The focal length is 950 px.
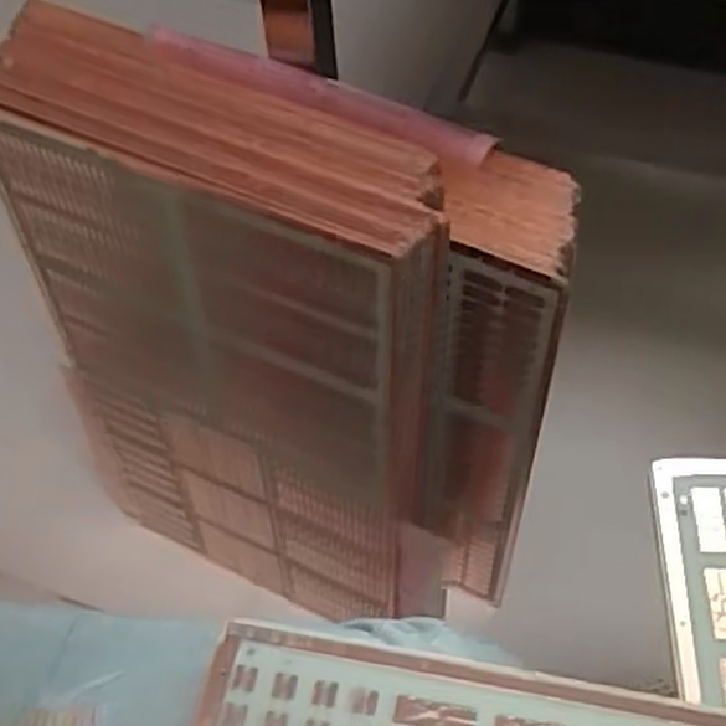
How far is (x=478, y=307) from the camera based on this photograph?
19.85 inches

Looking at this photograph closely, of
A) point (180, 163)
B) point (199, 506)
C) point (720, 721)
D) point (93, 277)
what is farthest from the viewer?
point (199, 506)

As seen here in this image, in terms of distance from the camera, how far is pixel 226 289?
0.485 metres

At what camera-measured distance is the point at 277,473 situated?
620 millimetres

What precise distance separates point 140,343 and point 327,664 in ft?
1.063

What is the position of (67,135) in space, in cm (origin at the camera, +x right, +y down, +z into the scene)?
(-14.2, -10.9, 45.9)

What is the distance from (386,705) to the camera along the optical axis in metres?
0.286

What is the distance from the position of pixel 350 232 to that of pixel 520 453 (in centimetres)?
24.2

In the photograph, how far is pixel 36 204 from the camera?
0.511m

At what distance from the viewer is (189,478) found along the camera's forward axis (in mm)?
694

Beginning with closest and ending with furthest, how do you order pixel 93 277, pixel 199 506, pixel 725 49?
pixel 93 277, pixel 199 506, pixel 725 49

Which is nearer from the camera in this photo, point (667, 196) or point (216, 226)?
point (216, 226)

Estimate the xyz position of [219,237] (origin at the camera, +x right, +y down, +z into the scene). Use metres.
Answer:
(-0.069, -0.060, 0.460)

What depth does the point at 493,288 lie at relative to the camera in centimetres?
48.6

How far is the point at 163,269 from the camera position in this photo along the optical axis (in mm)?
501

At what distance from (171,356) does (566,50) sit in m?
0.736

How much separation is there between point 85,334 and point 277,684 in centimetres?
36.2

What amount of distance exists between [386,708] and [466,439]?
33.2 centimetres

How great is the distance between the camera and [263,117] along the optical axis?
45.2 cm

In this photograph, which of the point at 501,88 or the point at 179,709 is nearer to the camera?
the point at 179,709

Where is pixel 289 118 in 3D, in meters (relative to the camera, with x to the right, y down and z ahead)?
(-0.035, -0.116, 0.452)

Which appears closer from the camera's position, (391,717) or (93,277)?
(391,717)

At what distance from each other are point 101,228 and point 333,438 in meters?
0.172
